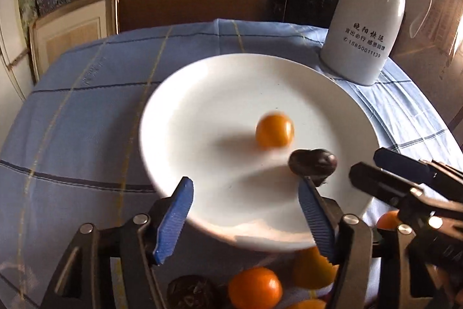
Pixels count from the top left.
- If the screen darkens row by row starting at the top, which of the white thermos jug or the small orange fruit at x=276, y=130 goes dark first?
(1) the white thermos jug (2) the small orange fruit
- 1
- Once the image is turned upside down by a half-turn rotation, is the white thermos jug on the left or right of the small orange fruit at x=276, y=130?
(1) left (2) right
- 1
- Which side of the small orange fruit at x=276, y=130 needs a block so the white thermos jug can't slide sideways into it, right or left, from the camera's view?
(1) left (2) right
- 2
- Turn the image a quarter turn counterclockwise. Which of the white thermos jug or the small orange fruit at x=276, y=130 would then be further left?
(1) the small orange fruit (2) the white thermos jug
- 2
